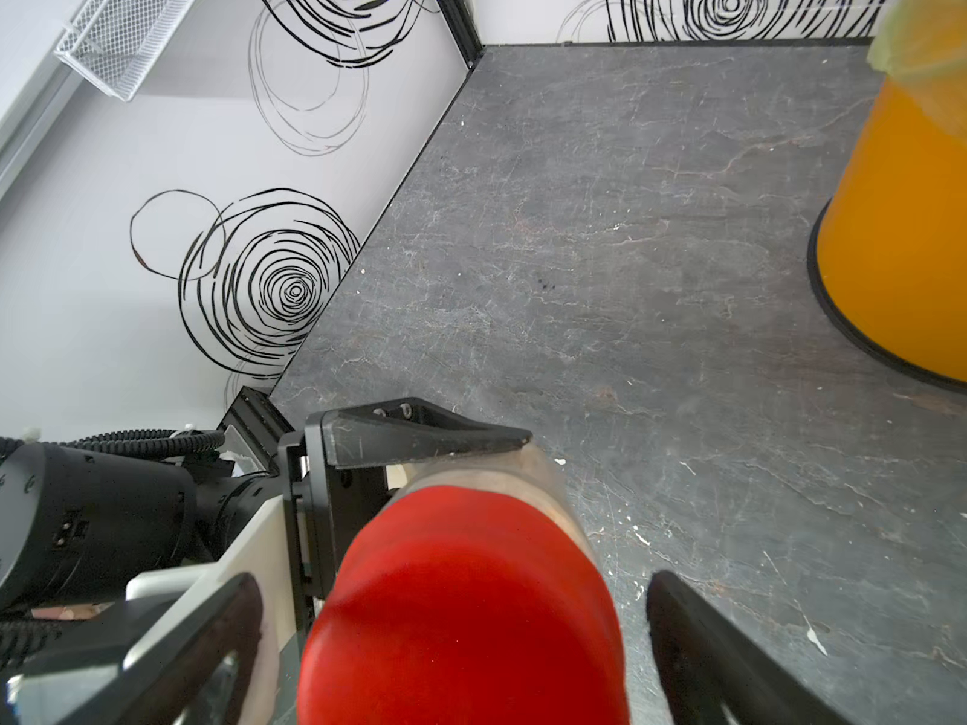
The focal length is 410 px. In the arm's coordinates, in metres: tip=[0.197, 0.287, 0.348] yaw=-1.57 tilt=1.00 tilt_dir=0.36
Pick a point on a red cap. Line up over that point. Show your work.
Red cap: at (465, 628)
Where the gripper would land: (458, 591)
Offset right in the image ≈ 0.012 m
Offset up in the image ≈ -0.005 m
Image right, in the arm's axes = (cos(yaw), sin(yaw)) = (cos(-1.57), sin(-1.57)) = (0.001, -1.000)
Image up, in the arm's axes = (-sin(yaw), cos(yaw)) = (1.000, 0.001)
Move = offset right × image right + offset up × image up = 0.012 × (0.001, -1.000) + (-0.005) × (1.000, 0.001) = (-0.005, -0.012) m
Goal = tip + move = (0.197, 0.287) + (-0.005, -0.012) = (0.192, 0.275) m
Length of the move = √((-0.005)² + (-0.012)²) = 0.013 m
Lined up to begin with (within 0.02 m)? 0.013 < 0.02, so yes
